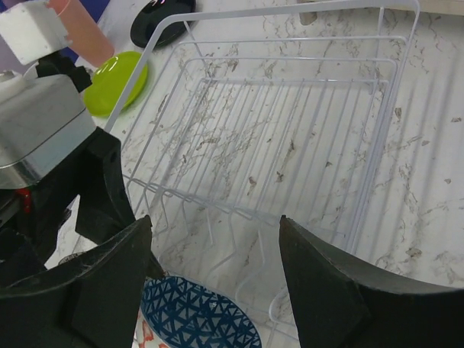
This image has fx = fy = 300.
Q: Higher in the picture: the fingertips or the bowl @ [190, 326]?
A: the fingertips
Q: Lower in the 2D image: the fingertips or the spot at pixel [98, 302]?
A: the spot at pixel [98, 302]
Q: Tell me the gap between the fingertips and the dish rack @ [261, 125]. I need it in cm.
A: 29.2
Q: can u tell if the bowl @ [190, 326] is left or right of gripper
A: left
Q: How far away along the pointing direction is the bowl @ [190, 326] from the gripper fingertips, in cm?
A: 0.6
